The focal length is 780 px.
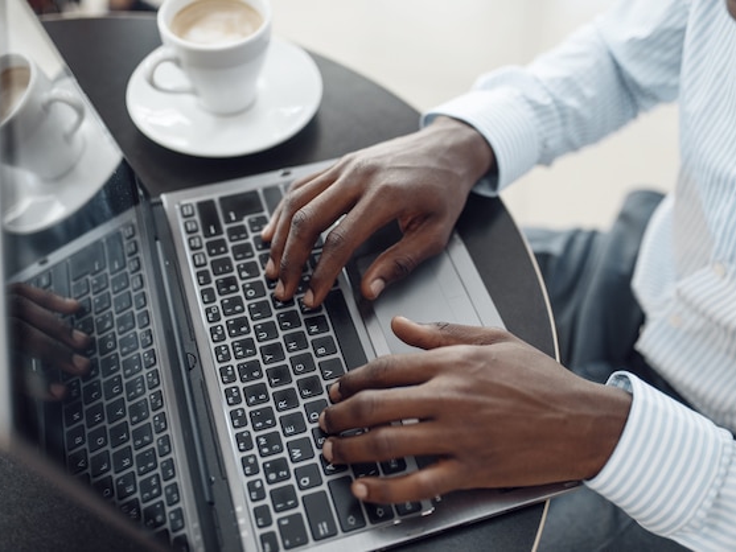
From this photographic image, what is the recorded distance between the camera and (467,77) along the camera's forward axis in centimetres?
183

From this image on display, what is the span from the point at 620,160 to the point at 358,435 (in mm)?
1277

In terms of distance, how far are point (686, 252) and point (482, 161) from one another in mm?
266

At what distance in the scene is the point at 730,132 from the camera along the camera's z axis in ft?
2.60

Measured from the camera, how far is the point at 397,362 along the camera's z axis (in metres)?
0.65

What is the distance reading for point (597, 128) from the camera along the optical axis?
3.08 ft

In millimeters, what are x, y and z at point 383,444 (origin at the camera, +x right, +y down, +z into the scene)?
(12, 130, 606)

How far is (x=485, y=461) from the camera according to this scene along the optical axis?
2.02 ft

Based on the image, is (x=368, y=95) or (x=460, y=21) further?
(x=460, y=21)

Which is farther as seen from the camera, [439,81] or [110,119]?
[439,81]

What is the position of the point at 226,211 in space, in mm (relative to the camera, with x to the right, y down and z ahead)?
(-146, -66, 807)

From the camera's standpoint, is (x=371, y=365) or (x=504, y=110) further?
(x=504, y=110)

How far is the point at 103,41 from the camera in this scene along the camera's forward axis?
967mm

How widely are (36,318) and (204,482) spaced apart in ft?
0.61

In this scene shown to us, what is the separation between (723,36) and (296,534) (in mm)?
632

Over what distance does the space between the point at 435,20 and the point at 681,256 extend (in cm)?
120

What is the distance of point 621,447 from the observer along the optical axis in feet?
2.13

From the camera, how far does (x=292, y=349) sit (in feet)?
2.32

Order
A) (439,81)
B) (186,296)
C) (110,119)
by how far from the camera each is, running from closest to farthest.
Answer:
1. (186,296)
2. (110,119)
3. (439,81)

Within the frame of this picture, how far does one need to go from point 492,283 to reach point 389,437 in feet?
0.78

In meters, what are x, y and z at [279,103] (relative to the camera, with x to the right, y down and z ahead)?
(-0.10, -0.20, 0.90)

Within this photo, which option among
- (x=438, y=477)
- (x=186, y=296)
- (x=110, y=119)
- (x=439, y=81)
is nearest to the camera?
(x=438, y=477)

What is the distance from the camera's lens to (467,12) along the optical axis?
6.38 ft
